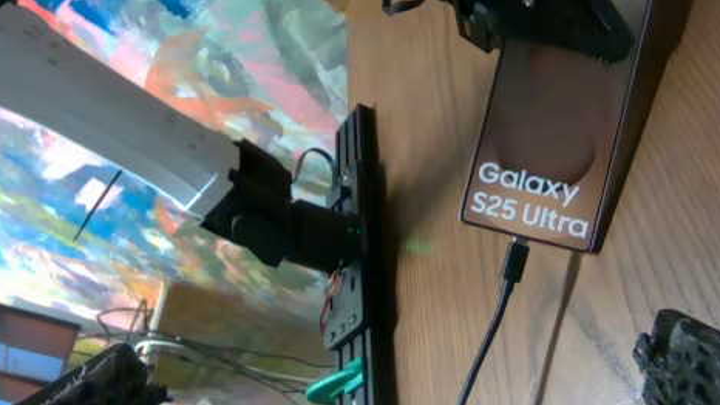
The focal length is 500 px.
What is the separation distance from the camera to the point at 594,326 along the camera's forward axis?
0.879 feet

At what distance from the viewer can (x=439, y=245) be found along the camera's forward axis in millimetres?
420

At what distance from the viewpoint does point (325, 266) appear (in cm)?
48.5

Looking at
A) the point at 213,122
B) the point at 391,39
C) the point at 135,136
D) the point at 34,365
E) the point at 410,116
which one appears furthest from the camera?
the point at 34,365

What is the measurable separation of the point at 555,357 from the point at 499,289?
0.065 metres

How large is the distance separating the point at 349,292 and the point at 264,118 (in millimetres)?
749

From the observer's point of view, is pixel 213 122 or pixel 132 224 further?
pixel 132 224

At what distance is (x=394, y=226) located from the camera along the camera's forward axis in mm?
496

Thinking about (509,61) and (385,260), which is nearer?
(509,61)

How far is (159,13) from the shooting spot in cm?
94.4

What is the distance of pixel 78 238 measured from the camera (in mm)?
1473

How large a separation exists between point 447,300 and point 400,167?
0.584ft

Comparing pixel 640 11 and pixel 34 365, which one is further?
pixel 34 365

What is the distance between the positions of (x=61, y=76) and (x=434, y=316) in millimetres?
316

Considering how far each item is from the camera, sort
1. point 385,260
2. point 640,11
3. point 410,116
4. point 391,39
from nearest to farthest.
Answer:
1. point 640,11
2. point 385,260
3. point 410,116
4. point 391,39

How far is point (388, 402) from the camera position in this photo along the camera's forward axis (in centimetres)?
40.7

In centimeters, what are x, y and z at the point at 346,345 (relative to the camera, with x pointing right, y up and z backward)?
(-1.2, -13.1, -46.4)

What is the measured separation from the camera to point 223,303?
1.738m

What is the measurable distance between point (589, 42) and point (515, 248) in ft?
0.414

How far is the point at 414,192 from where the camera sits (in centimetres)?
48.1

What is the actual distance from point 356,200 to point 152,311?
4.395 feet

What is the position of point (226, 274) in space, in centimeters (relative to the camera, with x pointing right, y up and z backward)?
(-42.5, -22.8, -162.1)

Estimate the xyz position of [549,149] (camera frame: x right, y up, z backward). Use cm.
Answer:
(11.0, 3.1, -28.7)
